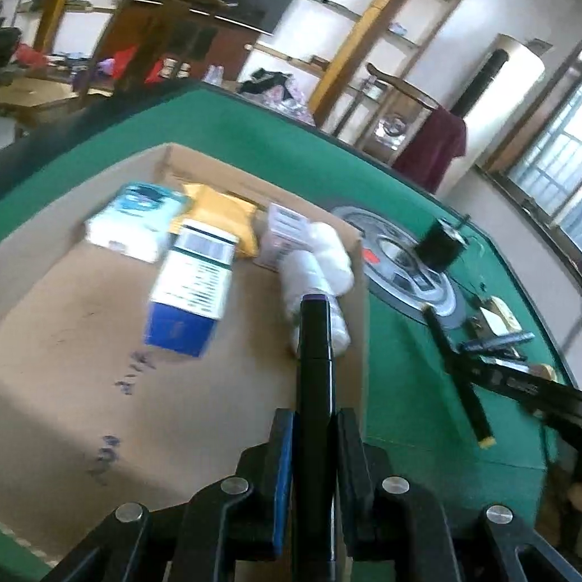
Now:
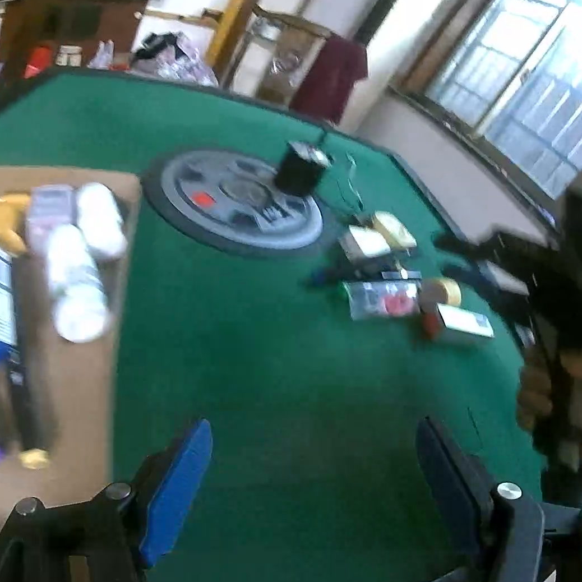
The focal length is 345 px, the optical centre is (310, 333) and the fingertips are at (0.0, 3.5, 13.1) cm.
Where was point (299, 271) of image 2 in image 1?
[448, 338]
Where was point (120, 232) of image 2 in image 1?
[351, 274]
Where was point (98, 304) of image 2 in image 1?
[345, 332]
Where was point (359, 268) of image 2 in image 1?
[489, 344]
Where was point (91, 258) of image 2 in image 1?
[330, 288]
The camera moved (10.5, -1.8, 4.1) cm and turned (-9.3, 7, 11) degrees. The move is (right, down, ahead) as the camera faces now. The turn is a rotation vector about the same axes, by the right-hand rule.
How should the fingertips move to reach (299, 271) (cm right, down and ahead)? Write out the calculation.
In image 1: (448, 338)
Lens distortion: too large to triangulate
Estimated depth ≈ 31.3 cm
Right of the camera = (x - centre x) × depth / focal length = (299 - 310) × 31.3 / 345 = -1.0 cm
Down from the camera = (y - centre y) × depth / focal length = (271 - 333) × 31.3 / 345 = -5.6 cm
From the fingertips = (right, down, depth) - fingertips = (-1.0, -5.6, 31.3) - (0.0, 3.5, 13.1) = (-1.0, -9.1, 18.2) cm
Between the fingers? no
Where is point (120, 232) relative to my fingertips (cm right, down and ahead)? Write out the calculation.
In image 1: (351, 274)
Lens distortion: too large to triangulate
Estimated depth ≈ 20.7 cm
Right of the camera ≈ -13.3 cm
Down from the camera ≈ -7.0 cm
From the fingertips = (right, down, depth) - fingertips = (-13.3, -7.0, 20.7) - (0.0, 3.5, 13.1) = (-13.3, -10.5, 7.6) cm
Between the fingers? no
